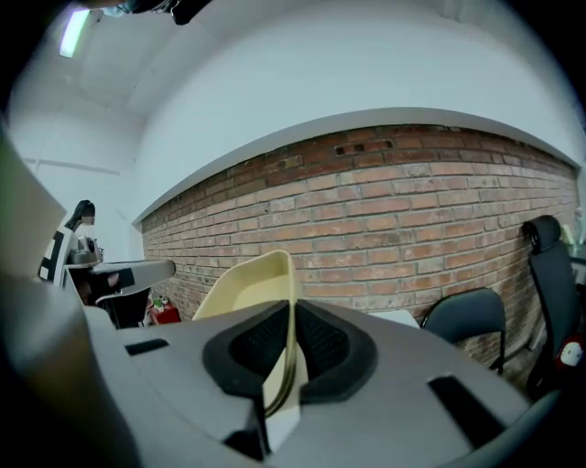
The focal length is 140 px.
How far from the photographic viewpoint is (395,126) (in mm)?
379

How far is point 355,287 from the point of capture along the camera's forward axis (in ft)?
1.490

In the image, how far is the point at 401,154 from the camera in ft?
1.260

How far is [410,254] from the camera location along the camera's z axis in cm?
38.8

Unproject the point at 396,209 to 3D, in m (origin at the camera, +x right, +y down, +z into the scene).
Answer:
(0.355, -0.076, 0.403)

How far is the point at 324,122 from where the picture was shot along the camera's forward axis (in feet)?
1.204

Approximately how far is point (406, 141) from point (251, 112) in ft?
1.980

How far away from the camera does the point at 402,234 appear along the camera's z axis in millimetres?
399

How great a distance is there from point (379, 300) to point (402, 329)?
1.619 feet

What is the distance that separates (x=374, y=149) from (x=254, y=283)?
568 mm

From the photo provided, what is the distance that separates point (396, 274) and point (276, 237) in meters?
0.473

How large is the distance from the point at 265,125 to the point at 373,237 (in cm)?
54.3

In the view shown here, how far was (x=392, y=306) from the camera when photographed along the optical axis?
0.405 meters

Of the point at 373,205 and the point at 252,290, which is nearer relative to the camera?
the point at 252,290

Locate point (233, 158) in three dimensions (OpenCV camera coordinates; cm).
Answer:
(-25.4, -31.2, 51.7)

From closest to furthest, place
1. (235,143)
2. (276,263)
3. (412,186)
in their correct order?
(276,263), (412,186), (235,143)

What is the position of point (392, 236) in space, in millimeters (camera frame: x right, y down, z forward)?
(339, 15, 411)

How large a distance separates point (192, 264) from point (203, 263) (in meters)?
0.132

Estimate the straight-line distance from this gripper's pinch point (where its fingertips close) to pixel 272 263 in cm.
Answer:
6.8

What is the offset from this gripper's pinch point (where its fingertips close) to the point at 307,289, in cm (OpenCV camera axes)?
(6.3, 17.3, 41.1)

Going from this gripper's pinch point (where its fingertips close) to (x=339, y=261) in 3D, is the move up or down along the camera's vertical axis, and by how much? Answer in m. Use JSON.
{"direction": "down", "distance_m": 0.055}

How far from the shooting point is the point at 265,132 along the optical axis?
0.412 meters

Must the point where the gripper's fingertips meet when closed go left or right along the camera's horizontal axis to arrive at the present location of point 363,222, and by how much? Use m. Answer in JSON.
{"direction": "right", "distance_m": 0.252}

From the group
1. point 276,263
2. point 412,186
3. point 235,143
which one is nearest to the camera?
point 276,263

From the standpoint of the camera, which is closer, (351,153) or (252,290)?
(252,290)

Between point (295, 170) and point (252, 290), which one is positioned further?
point (295, 170)

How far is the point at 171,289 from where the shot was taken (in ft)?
3.042
